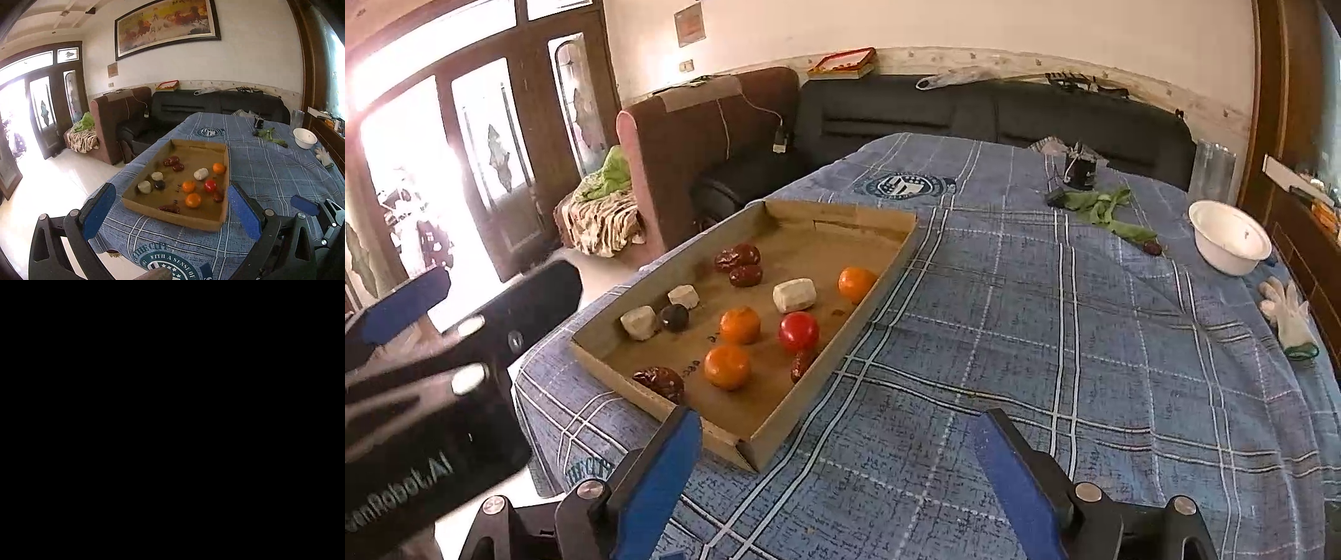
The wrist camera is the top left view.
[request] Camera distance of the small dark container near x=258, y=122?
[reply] 0.598 meters.
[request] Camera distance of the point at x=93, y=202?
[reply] 0.072 meters.
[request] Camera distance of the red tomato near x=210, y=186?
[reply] 0.273 meters.
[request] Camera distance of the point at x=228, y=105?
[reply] 1.369 meters.
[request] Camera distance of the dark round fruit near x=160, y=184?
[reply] 0.299 meters.
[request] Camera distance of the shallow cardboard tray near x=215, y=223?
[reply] 0.176 meters.
